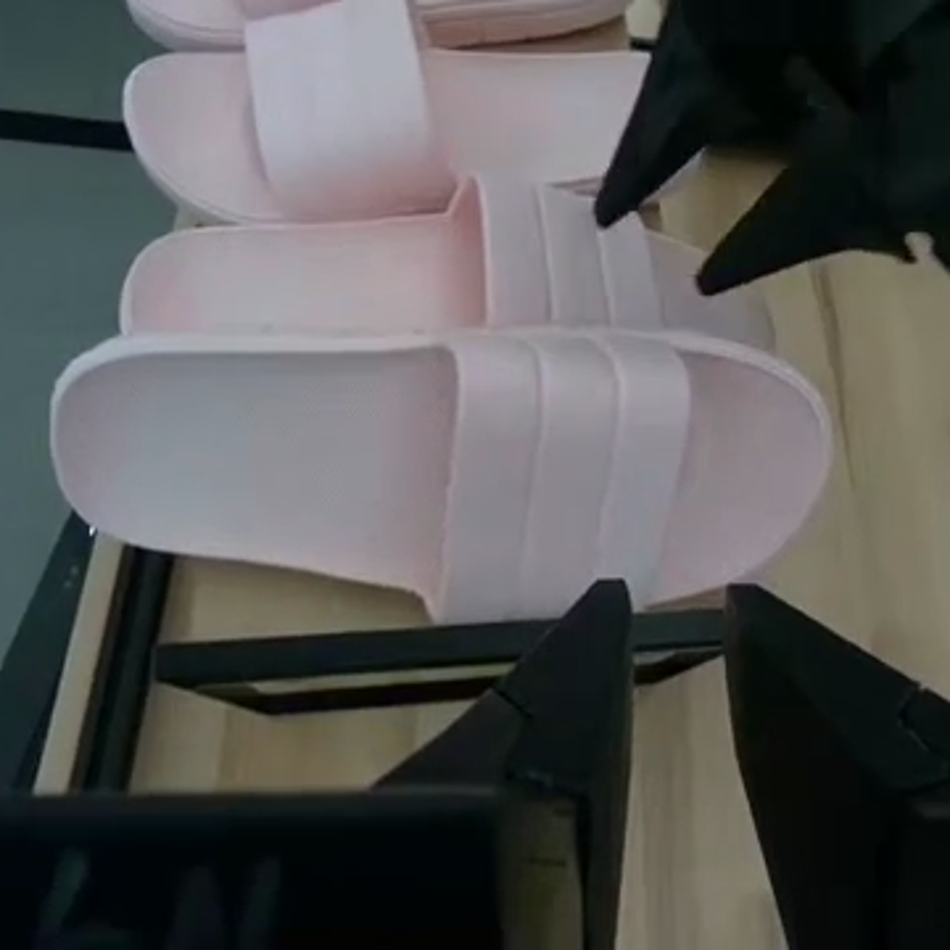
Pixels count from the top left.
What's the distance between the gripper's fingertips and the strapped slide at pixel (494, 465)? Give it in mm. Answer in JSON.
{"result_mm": 178}
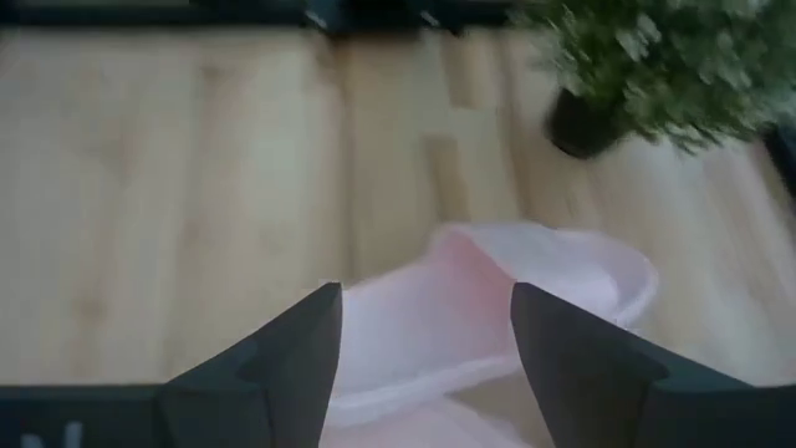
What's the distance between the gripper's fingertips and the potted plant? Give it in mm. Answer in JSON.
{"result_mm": 194}
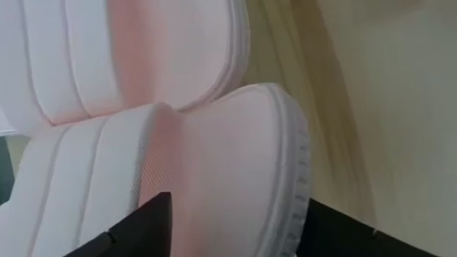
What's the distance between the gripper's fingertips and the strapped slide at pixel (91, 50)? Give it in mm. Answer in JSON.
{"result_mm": 98}
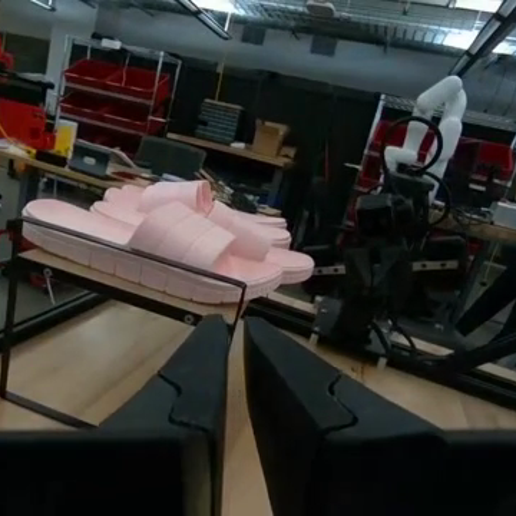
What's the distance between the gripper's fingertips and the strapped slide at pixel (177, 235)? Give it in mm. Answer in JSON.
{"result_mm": 287}
